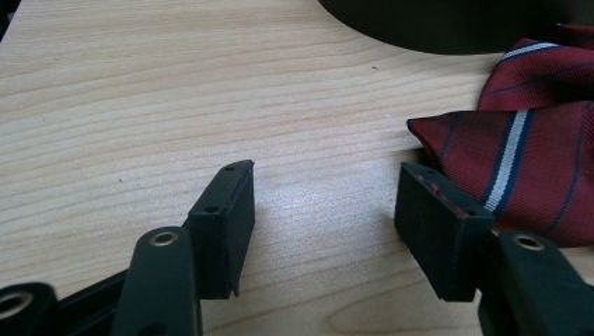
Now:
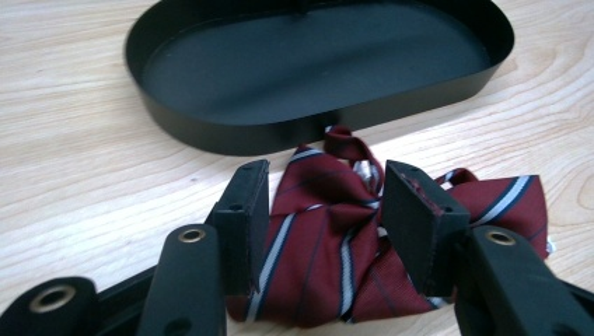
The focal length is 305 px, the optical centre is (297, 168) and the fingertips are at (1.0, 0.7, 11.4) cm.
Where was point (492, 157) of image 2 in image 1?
out of view
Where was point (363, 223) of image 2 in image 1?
out of view
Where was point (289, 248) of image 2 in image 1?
[532, 147]
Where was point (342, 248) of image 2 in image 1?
out of view
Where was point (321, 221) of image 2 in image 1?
[577, 115]
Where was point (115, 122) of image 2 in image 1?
[282, 4]
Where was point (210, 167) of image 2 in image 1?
[393, 58]
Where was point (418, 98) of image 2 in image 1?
out of view
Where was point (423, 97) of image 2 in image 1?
out of view
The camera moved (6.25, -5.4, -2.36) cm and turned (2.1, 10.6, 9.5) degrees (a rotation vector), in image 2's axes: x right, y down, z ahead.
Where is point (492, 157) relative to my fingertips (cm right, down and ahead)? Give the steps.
Same point in image 1: out of view, so can't triangulate
Depth by eye ≈ 20.6 cm
Right of the camera = (x - centre x) * depth / focal length = (492 - 297) * 20.6 / 305 = 13.2 cm
Down from the camera = (y - centre y) * depth / focal length = (157 - 168) * 20.6 / 305 = -0.7 cm
From the fingertips = (right, down, depth) - fingertips = (13.2, -0.7, 20.6) - (1.0, 0.7, 11.4) = (12.2, -1.4, 9.2) cm
Between the fingers? no
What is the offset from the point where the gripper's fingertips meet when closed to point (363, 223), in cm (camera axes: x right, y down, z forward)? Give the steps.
Same point in image 1: out of view, so can't triangulate
Depth by eye ≈ 14.7 cm
Right of the camera = (x - centre x) * depth / focal length = (363 - 297) * 14.7 / 305 = 3.2 cm
Down from the camera = (y - centre y) * depth / focal length = (223 - 168) * 14.7 / 305 = 2.7 cm
From the fingertips = (right, down, depth) - fingertips = (3.2, 2.7, 14.7) - (1.0, 0.7, 11.4) = (2.2, 2.0, 3.3) cm
Between the fingers? no
